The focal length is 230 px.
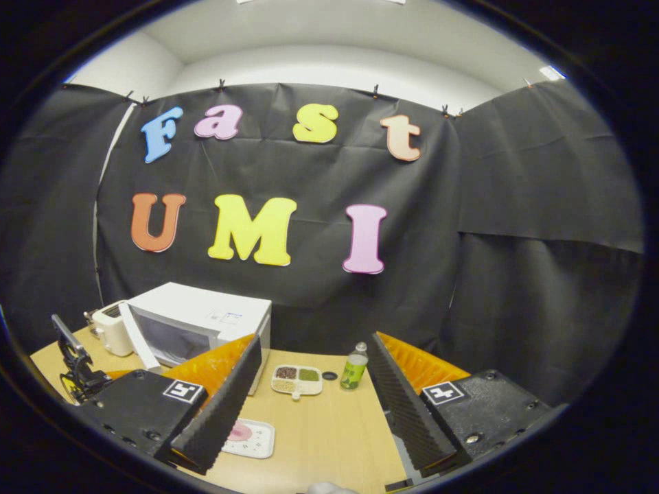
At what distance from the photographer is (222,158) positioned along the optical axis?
76.2 cm

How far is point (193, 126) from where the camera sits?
67.3cm

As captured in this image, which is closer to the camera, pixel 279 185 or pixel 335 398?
pixel 335 398

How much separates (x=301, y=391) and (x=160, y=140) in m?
1.23

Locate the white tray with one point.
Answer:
(250,440)

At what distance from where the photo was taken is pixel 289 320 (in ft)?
2.88

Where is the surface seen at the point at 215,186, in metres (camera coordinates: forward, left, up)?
(0.767, 0.454, 0.280)

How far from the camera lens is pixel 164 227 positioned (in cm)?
68.6

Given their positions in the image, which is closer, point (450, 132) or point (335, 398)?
point (335, 398)

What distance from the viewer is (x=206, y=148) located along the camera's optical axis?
0.73 metres

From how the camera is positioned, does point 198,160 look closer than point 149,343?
No

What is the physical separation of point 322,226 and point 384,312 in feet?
1.64

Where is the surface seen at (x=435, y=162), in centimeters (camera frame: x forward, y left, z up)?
(87.4, -50.8, 44.9)

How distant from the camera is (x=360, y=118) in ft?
2.88

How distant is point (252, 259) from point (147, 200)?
54.7cm

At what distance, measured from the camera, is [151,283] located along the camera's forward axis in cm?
67.3

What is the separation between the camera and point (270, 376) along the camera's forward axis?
0.59 metres

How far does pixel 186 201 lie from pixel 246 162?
1.009ft
